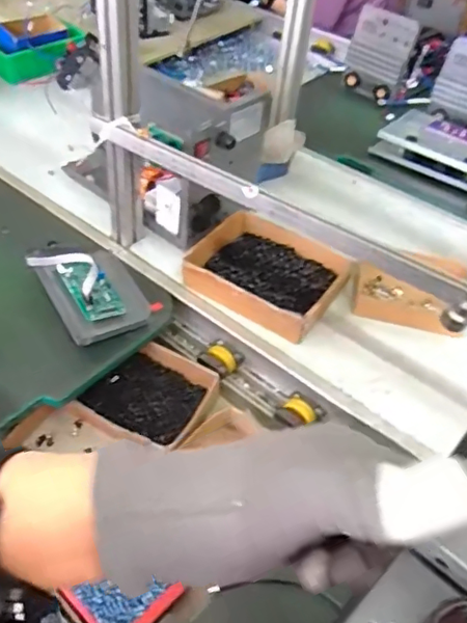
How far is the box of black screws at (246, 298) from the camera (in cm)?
94.9
